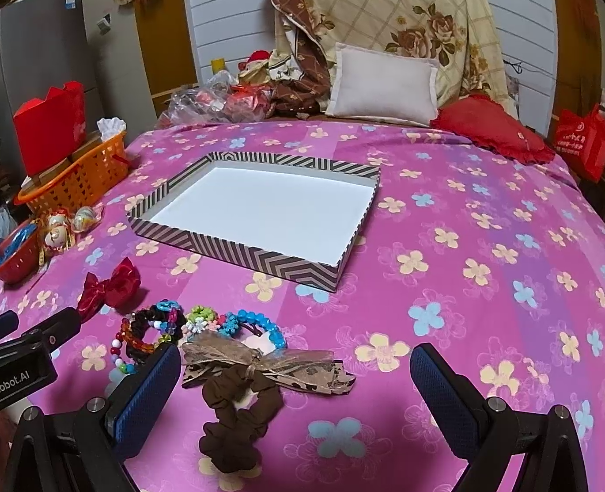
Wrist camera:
Input: Compared with the spot at x=76, y=336, is the spot at x=267, y=84 farther from the camera? Yes or no?
Output: Yes.
Input: Checking: how far is the spot at x=308, y=404 from my camera right now? Measure in metres.
Output: About 0.182 m.
Input: Which object lies further away from the lens, the spot at x=169, y=364 or the spot at x=235, y=56?
Output: The spot at x=235, y=56.
Input: From the spot at x=308, y=404, how far is the spot at x=126, y=188? Measure in metres.
Output: About 0.589 m.
Input: How far would I have to move to get from the spot at x=386, y=244 to the spot at x=235, y=56 in a straight line? Measure in metres.
Output: About 1.227 m.
